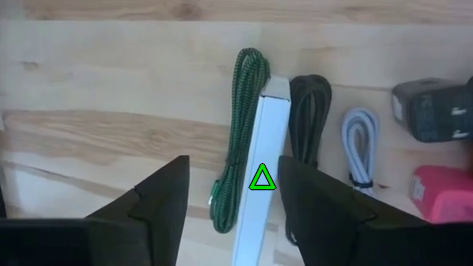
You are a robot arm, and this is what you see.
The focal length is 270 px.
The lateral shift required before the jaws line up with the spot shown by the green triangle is 19 millimeters to the right.
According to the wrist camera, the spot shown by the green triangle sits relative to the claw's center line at 28 millimeters down.
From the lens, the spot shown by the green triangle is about 151 millimeters away.
